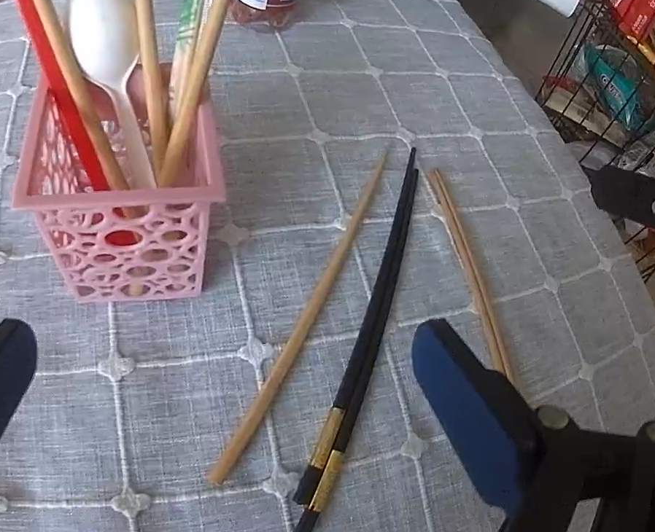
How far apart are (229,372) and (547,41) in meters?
1.456

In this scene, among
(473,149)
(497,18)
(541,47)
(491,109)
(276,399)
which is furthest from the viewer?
(541,47)

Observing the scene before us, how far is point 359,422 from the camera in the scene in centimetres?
22.4

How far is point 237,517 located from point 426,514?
0.317 feet

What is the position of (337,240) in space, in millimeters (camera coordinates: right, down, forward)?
(6, -15, 270)

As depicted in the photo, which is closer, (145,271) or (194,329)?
(145,271)

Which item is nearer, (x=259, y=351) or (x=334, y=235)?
(x=259, y=351)

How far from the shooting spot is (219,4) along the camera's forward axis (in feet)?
0.463

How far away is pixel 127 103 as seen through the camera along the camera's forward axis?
173mm

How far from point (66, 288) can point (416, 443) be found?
0.671ft

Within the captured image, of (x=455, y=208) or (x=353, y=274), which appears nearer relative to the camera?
(x=353, y=274)

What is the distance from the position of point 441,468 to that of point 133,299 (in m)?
0.189

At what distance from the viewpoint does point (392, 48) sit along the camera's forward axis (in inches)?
14.80

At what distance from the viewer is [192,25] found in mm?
152

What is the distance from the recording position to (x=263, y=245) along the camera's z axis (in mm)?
254

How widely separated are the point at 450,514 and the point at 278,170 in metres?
0.232

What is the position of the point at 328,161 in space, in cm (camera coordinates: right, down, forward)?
(0.2, -6.9, 29.6)

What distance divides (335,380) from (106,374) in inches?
4.55

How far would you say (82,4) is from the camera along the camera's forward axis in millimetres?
138

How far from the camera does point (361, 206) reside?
0.913 feet

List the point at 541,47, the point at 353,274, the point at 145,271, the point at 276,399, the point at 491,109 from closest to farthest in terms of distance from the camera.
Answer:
1. the point at 145,271
2. the point at 276,399
3. the point at 353,274
4. the point at 491,109
5. the point at 541,47

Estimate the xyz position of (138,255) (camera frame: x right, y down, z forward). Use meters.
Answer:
(-0.079, -0.003, 0.178)

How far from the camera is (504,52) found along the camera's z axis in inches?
41.58
